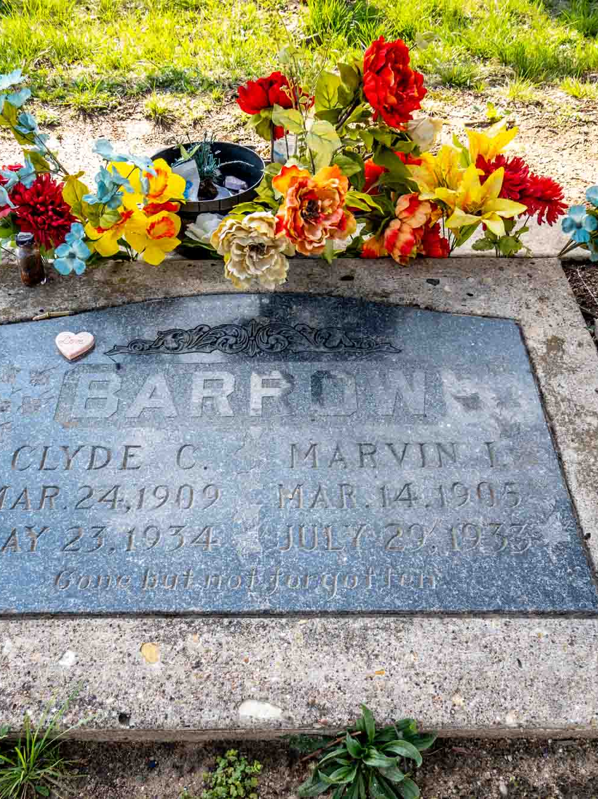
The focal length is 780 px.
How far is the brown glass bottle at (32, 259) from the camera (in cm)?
233.6
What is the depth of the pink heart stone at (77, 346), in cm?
216.2
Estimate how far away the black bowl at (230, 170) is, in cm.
258.8
